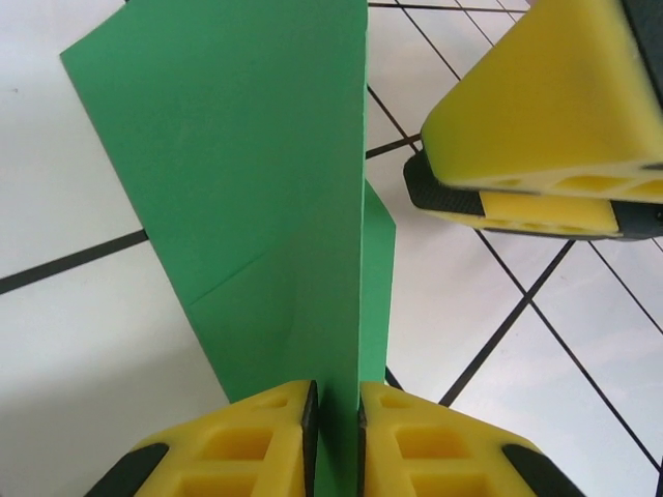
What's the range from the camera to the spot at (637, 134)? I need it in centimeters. ~6.1 cm
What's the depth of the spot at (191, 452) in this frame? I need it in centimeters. ~6.2 cm
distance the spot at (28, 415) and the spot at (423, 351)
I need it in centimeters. ~11.9 cm
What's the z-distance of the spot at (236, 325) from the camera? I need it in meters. ~0.113 m
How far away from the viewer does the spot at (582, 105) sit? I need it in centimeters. ~6.6 cm
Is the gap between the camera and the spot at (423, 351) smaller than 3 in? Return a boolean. false
